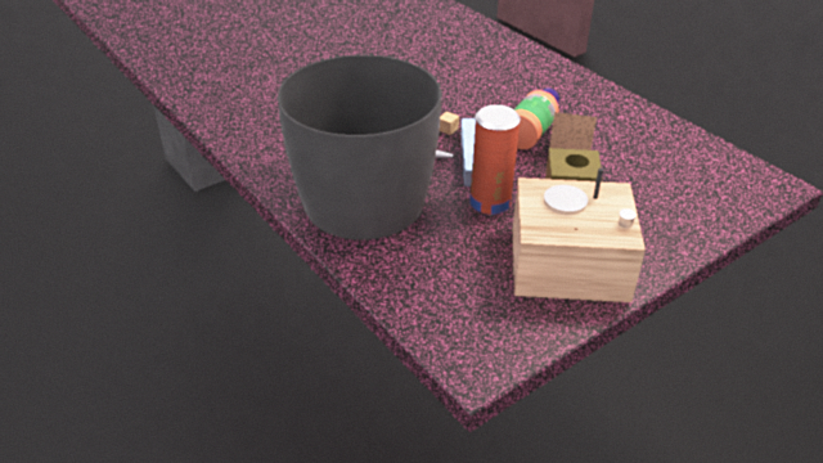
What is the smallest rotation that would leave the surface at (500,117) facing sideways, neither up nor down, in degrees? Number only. 89
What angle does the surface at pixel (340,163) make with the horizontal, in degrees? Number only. 87
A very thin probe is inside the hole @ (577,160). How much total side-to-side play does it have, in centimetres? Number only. 3.0
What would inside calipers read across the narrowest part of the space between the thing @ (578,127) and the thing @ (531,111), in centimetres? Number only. 1.0
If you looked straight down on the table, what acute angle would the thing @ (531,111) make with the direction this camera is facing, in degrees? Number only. 29
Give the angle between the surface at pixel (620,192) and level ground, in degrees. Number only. 0
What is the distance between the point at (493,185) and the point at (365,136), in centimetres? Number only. 19.7
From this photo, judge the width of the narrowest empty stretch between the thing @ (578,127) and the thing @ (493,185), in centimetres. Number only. 11.3
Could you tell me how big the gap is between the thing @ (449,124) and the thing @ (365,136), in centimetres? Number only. 11.6
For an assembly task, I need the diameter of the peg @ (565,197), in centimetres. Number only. 4.9
